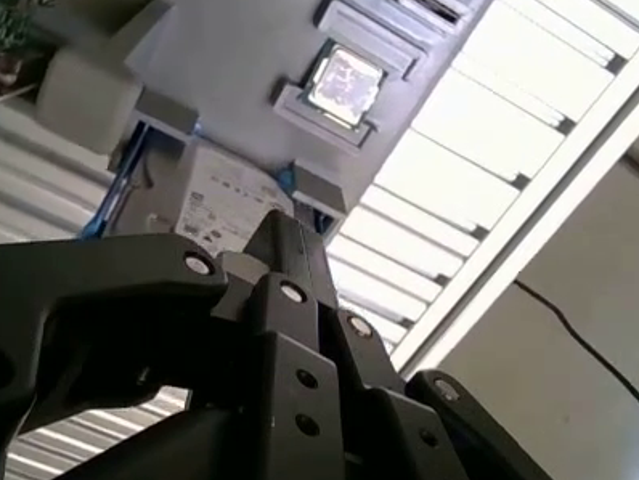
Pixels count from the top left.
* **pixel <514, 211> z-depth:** 403 mm
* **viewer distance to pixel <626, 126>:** 379 mm
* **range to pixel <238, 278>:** 123 mm
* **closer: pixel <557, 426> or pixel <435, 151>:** pixel <435, 151>
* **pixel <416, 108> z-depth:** 358 mm
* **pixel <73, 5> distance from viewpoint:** 318 mm
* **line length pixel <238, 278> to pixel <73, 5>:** 258 mm
